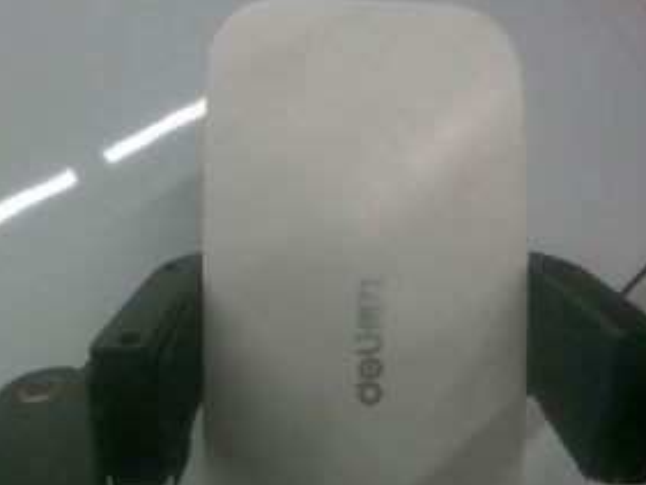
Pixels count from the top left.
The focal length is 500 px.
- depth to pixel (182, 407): 3 in
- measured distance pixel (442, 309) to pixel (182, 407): 2 in
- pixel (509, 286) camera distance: 4 in
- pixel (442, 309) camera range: 4 in
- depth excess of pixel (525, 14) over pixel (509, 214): 5 in
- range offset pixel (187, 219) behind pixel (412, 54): 2 in
